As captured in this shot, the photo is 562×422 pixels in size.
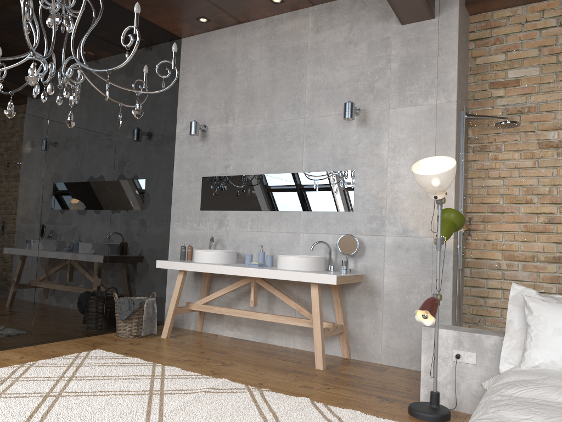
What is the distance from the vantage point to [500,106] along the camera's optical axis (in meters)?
3.25

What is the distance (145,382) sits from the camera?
10.8 feet

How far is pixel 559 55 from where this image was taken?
3.09m

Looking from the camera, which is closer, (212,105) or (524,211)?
(524,211)

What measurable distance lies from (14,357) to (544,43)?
14.7 feet

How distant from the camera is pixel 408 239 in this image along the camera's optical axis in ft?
13.6

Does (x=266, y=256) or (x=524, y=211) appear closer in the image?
(x=524, y=211)

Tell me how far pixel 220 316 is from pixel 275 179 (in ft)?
5.12

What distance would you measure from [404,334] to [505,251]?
4.22ft

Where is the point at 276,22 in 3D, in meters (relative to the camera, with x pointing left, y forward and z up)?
(0.04, 5.07, 1.96)

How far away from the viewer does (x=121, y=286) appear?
5062mm

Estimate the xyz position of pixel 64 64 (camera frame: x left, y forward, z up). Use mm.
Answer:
(1368, 3076, 928)

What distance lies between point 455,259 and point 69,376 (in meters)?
2.78

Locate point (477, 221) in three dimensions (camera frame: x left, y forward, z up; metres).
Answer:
(-1.32, 3.27, -0.07)

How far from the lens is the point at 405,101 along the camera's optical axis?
426 cm

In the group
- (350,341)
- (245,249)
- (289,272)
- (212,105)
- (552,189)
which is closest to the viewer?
(552,189)

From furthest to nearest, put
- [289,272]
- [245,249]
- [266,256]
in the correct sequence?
[245,249]
[266,256]
[289,272]

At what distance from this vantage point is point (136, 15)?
2741mm

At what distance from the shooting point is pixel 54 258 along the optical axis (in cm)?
442

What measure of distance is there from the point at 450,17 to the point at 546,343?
7.51ft

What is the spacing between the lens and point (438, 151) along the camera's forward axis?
3.45m

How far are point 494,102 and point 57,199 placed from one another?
372 cm

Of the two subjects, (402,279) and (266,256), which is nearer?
(402,279)
